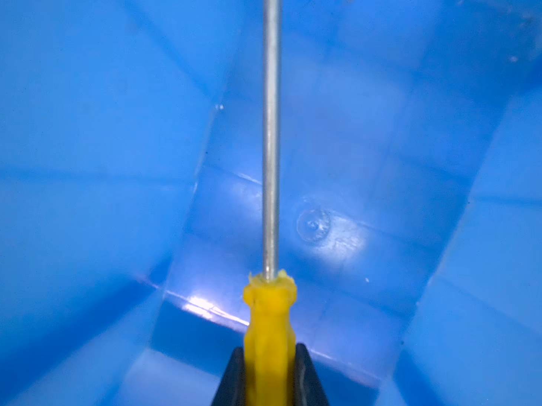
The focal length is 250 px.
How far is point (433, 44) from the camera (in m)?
0.112
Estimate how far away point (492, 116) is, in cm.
11.3
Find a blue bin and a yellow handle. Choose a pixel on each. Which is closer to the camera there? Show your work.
Blue bin: at (73, 118), depth ~ 5.3 cm
Yellow handle: at (270, 339), depth ~ 8.0 cm
Compare the depths: 5.3 < 8.0
Answer: blue bin
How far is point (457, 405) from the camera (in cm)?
9.2
